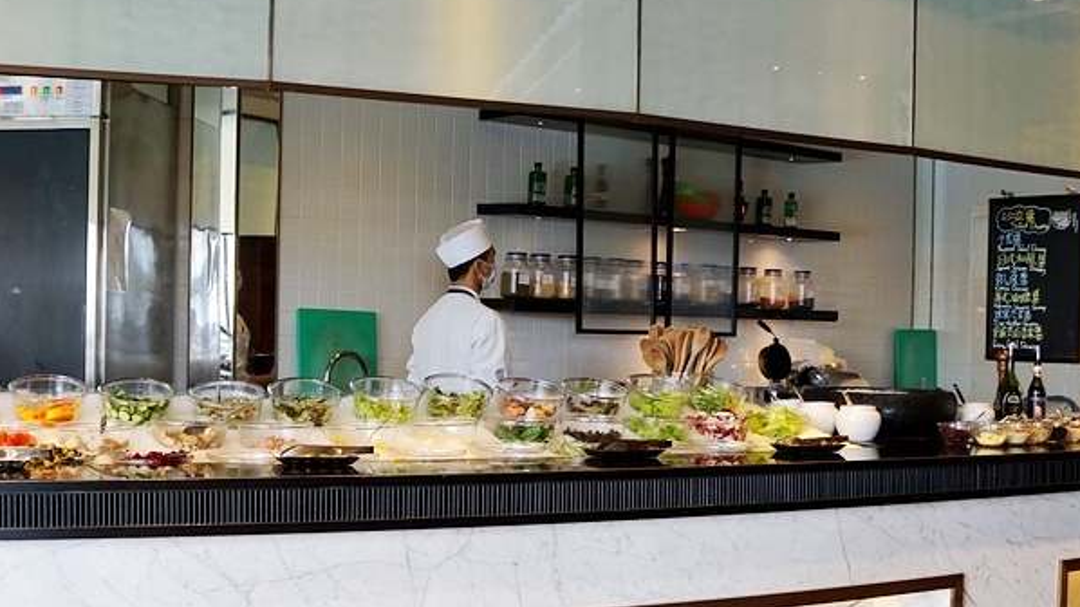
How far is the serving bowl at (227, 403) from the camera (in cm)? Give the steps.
Endpoints: (189, 394), (263, 402)
Actual span ~ 18.7 cm
Span in pixels = sqrt((263 - 189)**2 + (402 - 394)**2) = 74 px
Focal length ~ 1390 px
Depth = focal length * actual span / span in pixels = 1390 * 18.7 / 74 = 351.3 cm
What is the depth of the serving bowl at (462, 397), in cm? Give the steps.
Endpoints: (423, 390), (493, 390)
Actual span ~ 19.4 cm
Span in pixels = 493 - 423 = 70 px
Depth = focal length * actual span / span in pixels = 1390 * 19.4 / 70 = 385.2 cm
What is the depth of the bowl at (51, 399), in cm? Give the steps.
Endpoints: (8, 386), (85, 386)
Actual span ~ 18.5 cm
Span in pixels = 85 - 8 = 77 px
Depth = focal length * actual span / span in pixels = 1390 * 18.5 / 77 = 334.0 cm
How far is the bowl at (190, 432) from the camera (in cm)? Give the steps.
Endpoints: (155, 436), (226, 433)
Actual span ~ 16.3 cm
Span in pixels = sqrt((226 - 155)**2 + (436 - 433)**2) = 71 px
Depth = focal length * actual span / span in pixels = 1390 * 16.3 / 71 = 319.1 cm
